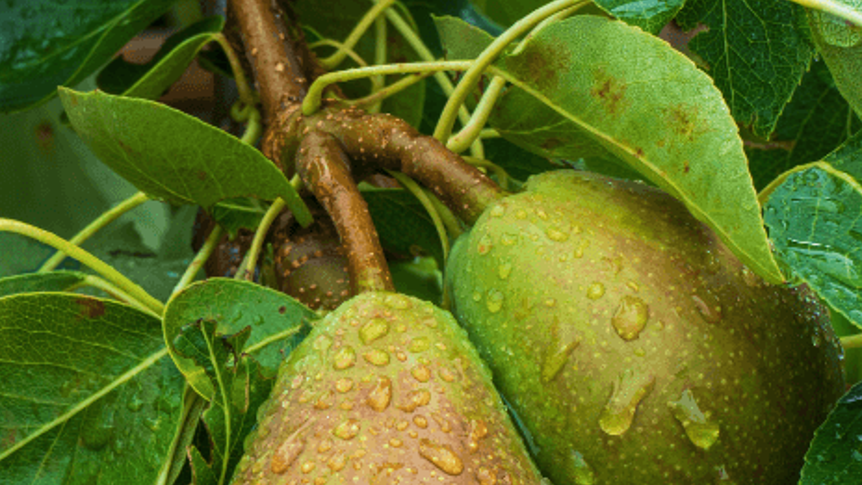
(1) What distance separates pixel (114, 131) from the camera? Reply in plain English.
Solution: I'd estimate 349 millimeters.
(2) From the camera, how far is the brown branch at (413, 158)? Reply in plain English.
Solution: Maybe 362 millimeters.
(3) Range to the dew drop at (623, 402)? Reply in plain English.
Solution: Approximately 326 millimeters.
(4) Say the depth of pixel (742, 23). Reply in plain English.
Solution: I'd say 354 millimeters.
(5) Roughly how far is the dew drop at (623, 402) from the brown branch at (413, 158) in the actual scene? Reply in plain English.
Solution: Somewhere around 71 millimeters.
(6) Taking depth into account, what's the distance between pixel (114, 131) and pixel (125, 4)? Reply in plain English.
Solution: My estimate is 92 millimeters.
